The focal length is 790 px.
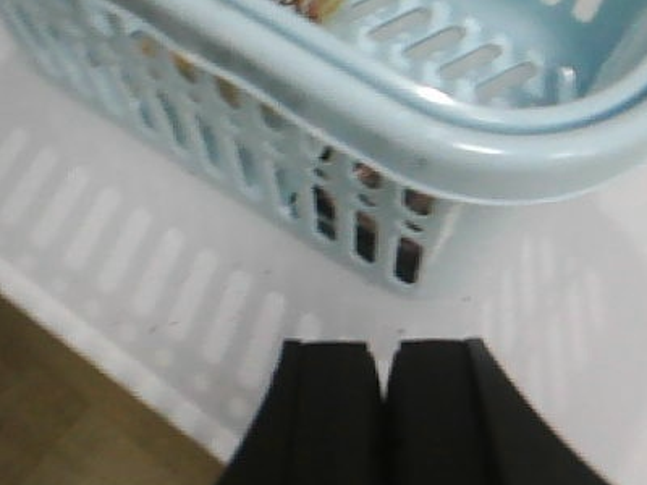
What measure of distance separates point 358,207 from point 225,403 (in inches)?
4.30

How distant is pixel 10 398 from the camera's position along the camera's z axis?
1177 mm

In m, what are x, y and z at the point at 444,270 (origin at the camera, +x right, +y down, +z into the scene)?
(0.047, 0.011, 0.310)

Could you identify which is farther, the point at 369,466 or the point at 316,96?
the point at 316,96

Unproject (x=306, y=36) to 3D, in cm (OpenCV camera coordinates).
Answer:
(-0.4, -4.9, 18.9)

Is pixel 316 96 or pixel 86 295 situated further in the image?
pixel 86 295

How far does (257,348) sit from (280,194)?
68mm

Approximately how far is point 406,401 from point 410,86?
10.1cm

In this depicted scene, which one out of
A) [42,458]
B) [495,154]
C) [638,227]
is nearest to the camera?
[495,154]

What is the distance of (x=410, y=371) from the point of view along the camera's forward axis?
107 mm

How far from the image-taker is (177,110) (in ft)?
1.058

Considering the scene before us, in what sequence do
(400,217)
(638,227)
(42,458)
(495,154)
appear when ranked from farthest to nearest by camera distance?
(42,458) > (638,227) > (400,217) > (495,154)

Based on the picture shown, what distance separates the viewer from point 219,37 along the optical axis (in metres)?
0.192

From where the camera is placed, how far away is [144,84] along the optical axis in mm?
318

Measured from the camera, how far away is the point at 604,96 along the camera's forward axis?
0.601ft

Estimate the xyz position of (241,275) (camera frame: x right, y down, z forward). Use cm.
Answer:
(-3.7, 1.5, 36.5)

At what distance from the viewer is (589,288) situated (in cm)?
36.3

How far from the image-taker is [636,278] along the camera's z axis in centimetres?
36.5

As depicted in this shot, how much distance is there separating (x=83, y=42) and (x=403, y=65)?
0.162 metres

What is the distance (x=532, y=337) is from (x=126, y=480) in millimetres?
897

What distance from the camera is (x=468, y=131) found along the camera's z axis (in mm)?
178

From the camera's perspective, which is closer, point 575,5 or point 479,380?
point 479,380
